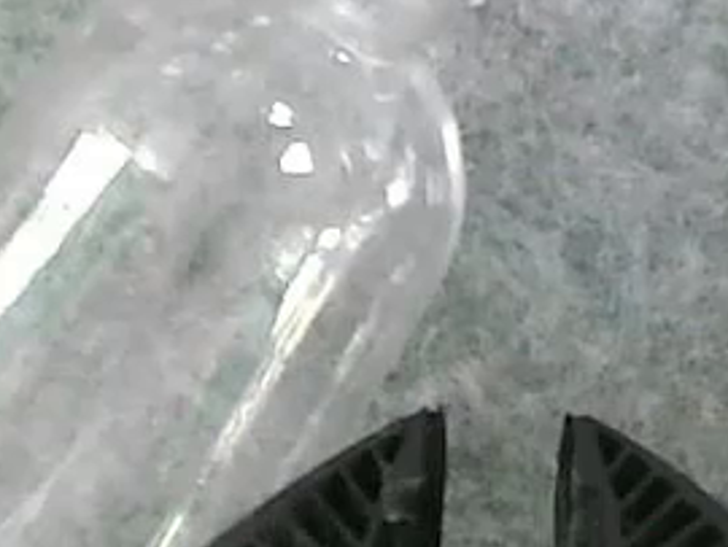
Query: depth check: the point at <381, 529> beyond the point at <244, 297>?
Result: no
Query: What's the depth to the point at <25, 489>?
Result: Its depth is about 5.7 inches.
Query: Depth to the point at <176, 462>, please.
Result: 5.6 inches from the camera.
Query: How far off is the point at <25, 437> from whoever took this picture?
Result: 5.7 inches, roughly.
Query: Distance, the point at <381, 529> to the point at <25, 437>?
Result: Approximately 1.9 inches.
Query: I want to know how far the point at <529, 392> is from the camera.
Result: That's 5.4 inches.
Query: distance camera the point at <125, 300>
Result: Roughly 5.7 inches from the viewpoint.
